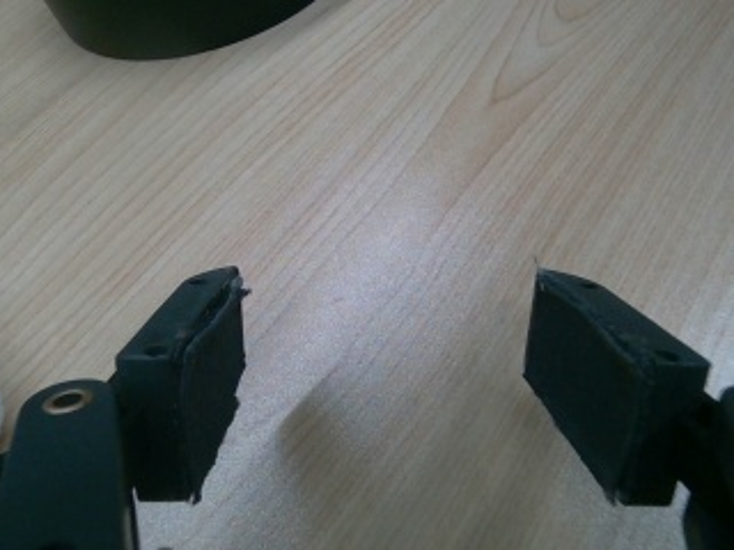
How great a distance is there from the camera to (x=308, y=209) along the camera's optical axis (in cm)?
14.9

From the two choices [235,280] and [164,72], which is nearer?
[235,280]

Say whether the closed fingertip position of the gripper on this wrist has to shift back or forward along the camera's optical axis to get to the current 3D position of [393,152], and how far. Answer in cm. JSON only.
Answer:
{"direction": "forward", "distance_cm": 4.3}

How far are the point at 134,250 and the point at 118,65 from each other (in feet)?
0.335

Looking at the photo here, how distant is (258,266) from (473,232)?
6.1cm

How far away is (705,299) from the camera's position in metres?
0.120

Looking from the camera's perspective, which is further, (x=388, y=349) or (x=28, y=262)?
(x=28, y=262)

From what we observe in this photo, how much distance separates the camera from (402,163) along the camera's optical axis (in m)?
0.154

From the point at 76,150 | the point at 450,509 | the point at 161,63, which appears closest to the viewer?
the point at 450,509

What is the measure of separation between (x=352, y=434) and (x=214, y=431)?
0.040 metres

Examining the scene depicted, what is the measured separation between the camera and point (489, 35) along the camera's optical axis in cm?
17.9

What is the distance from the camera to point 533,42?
0.571 feet

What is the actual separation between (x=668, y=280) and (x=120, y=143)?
0.586 ft

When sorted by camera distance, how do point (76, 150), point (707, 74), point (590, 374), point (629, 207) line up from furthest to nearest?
point (76, 150) > point (707, 74) > point (629, 207) > point (590, 374)

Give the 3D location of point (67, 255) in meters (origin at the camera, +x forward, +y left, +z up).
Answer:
(0.153, 0.095, 0.006)

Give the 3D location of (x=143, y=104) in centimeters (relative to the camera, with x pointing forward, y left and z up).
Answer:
(18.7, 8.6, 6.6)

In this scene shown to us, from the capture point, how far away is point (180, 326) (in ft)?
0.245

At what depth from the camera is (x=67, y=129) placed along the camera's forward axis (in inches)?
7.31

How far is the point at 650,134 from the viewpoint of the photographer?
14.7 cm

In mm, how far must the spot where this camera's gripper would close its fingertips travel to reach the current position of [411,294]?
18

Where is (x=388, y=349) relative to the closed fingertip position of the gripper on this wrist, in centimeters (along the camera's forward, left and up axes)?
(0.9, -0.2, -1.1)

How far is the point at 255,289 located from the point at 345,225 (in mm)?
32

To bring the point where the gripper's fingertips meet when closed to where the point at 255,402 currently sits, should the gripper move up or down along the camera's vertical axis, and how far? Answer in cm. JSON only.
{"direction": "down", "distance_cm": 2.4}

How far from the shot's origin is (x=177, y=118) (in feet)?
0.590

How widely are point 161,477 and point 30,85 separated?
0.208 meters

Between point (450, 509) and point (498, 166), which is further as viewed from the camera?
point (498, 166)

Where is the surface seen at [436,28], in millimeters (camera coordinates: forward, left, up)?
(186, -26, 91)
